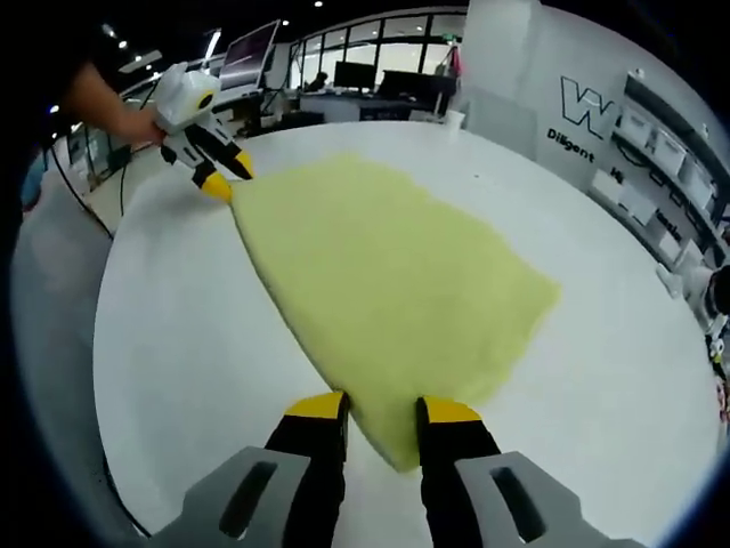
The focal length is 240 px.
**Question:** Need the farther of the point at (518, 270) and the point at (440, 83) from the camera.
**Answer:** the point at (440, 83)

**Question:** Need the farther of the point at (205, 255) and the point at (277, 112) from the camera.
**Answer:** the point at (277, 112)

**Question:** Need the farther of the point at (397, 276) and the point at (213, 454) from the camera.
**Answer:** the point at (397, 276)

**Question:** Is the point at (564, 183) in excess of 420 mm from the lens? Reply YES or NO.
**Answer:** YES

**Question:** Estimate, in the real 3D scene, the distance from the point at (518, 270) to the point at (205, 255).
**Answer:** 295 mm

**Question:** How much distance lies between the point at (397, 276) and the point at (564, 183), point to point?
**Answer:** 845 mm

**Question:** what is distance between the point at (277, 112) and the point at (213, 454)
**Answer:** 4929 mm

